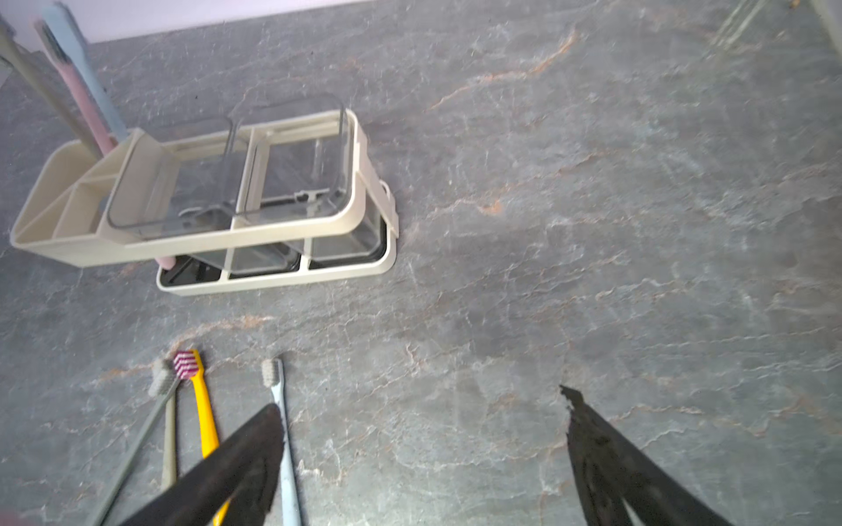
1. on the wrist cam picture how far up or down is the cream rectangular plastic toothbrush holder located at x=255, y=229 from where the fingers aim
0.021 m up.
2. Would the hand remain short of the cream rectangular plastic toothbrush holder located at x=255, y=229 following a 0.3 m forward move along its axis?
No.
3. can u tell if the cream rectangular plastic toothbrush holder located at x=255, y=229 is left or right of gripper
Left.
